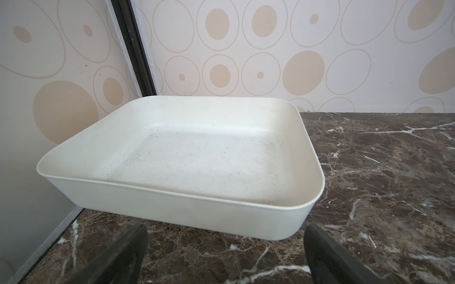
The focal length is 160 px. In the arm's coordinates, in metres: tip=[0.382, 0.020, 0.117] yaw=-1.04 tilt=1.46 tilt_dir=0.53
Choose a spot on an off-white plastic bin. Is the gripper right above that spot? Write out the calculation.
Off-white plastic bin: pixel (197, 152)
Going straight down, the gripper lands: below the image
Gap right in the image ≈ -0.060 m
Gap up in the image ≈ 0.221 m
Image right, in the arm's axes = (cos(yaw), sin(yaw)) = (cos(-1.04), sin(-1.04)) = (0.506, -0.862)
Image up, in the arm's axes = (-sin(yaw), cos(yaw)) = (0.862, 0.506)
Move = gap right × image right + gap up × image up = -0.060 × (0.506, -0.862) + 0.221 × (0.862, 0.506) = (0.160, 0.164) m
Target = tip + move = (0.382, 0.020) + (0.160, 0.164) = (0.542, 0.184) m
Length of the move = √(0.160² + 0.164²) = 0.229 m
Lined up (within 0.02 m)? 0.229 ≥ 0.02, so no
